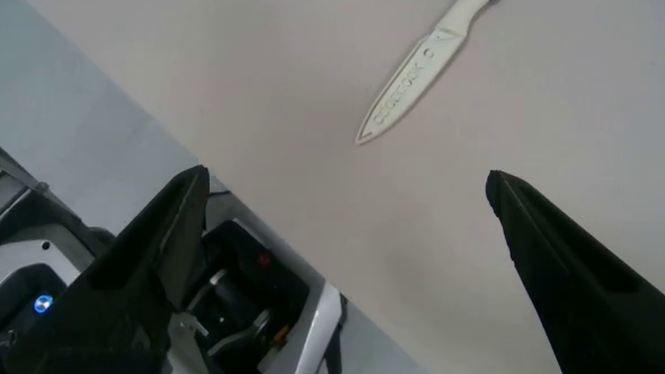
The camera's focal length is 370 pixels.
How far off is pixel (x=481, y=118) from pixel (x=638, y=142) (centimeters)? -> About 9.8 centimeters.
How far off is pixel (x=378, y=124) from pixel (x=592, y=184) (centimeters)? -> About 14.5 centimeters.
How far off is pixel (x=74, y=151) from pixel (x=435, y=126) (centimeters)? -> About 132.3 centimeters.
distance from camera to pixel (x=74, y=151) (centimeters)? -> Around 120.2 centimeters.
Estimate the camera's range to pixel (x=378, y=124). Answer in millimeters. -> I'd say 272 millimeters.
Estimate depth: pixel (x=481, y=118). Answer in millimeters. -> That's 260 millimeters.
